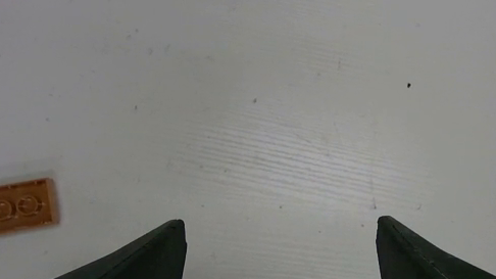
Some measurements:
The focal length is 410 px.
how far is the brown lego away from the gripper tips
Options: 421 millimetres | 1634 millimetres | 829 millimetres | 214 millimetres
214 millimetres
